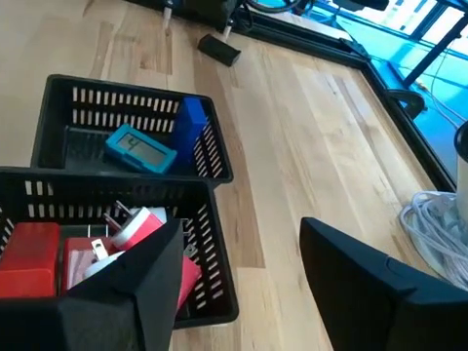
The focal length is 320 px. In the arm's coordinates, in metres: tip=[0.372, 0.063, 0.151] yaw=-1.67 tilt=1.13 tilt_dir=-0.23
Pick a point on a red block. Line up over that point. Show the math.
Red block: pixel (23, 274)
Going straight down, the gripper lands at: (186, 325)
Gap right in the image ≈ -0.090 m
Gap up in the image ≈ 0.011 m
Image right, in the arm's axes = (cos(yaw), sin(yaw)) = (cos(-1.67), sin(-1.67)) = (-0.099, -0.995)
Image up, in the arm's axes = (-sin(yaw), cos(yaw)) = (0.995, -0.099)
Move = gap right * image right + gap up * image up = -0.090 * (-0.099, -0.995) + 0.011 * (0.995, -0.099) = (0.020, 0.088) m
Target = tip + move = (0.372, 0.063) + (0.020, 0.088) = (0.392, 0.151) m
Distance to move = sqrt(0.020^2 + 0.088^2) = 0.090 m
Lined up already (within 0.02 m)? 0.090 >= 0.02, so no
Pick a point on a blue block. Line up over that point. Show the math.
Blue block: pixel (190, 122)
Going straight down, the gripper lands at: (186, 325)
Gap right in the image ≈ -0.012 m
Gap up in the image ≈ 0.170 m
Image right, in the arm's axes = (cos(yaw), sin(yaw)) = (cos(-1.67), sin(-1.67)) = (-0.099, -0.995)
Image up, in the arm's axes = (-sin(yaw), cos(yaw)) = (0.995, -0.099)
Move = gap right * image right + gap up * image up = -0.012 * (-0.099, -0.995) + 0.170 * (0.995, -0.099) = (0.170, -0.005) m
Target = tip + move = (0.372, 0.063) + (0.170, -0.005) = (0.542, 0.058) m
Distance to move = sqrt(0.170^2 + (-0.005)^2) = 0.170 m
Lined up already (within 0.02 m)? 0.170 >= 0.02, so no
